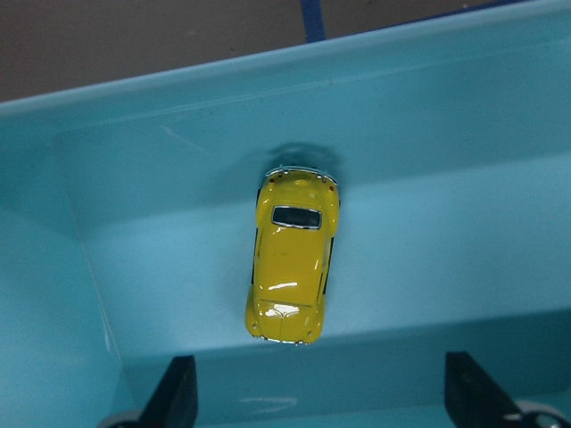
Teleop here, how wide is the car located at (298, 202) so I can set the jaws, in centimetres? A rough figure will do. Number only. 4
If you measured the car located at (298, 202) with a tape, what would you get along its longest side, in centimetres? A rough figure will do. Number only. 10
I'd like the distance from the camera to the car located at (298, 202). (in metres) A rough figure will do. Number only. 0.21
